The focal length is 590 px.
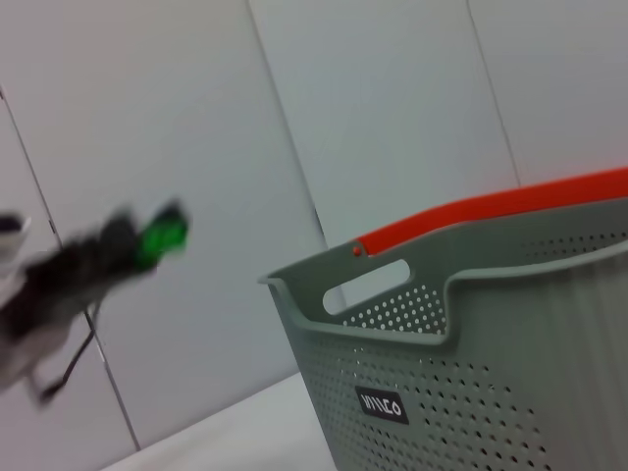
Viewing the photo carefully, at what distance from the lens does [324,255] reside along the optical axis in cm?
59.7

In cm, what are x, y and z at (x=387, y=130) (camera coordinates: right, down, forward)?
(8.5, -13.7, 75.3)

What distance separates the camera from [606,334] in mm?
258

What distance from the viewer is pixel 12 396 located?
0.77m

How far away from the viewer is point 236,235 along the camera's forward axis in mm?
903

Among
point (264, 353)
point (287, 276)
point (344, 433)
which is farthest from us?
point (264, 353)

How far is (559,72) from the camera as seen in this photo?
53.0 centimetres

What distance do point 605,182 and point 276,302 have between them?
0.30 metres

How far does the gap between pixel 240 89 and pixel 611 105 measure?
567 millimetres

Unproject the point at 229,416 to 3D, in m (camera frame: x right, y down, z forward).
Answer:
(-0.125, 0.246, 0.825)

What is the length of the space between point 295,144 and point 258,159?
66 millimetres

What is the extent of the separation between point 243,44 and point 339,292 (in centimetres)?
42.2

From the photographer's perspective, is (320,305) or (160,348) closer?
(320,305)

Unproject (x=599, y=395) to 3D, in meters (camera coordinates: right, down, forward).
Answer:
(0.123, 0.069, 0.264)

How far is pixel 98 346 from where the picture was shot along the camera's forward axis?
81.3cm

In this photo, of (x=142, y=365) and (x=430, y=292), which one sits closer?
(x=430, y=292)

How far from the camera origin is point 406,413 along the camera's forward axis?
383 mm

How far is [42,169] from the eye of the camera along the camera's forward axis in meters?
0.80

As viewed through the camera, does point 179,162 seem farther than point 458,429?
Yes

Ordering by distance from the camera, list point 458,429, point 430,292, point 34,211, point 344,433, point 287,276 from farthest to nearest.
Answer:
point 34,211 → point 430,292 → point 287,276 → point 344,433 → point 458,429

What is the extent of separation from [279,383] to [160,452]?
0.652 feet

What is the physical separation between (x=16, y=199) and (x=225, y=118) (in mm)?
310

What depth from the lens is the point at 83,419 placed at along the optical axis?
797mm
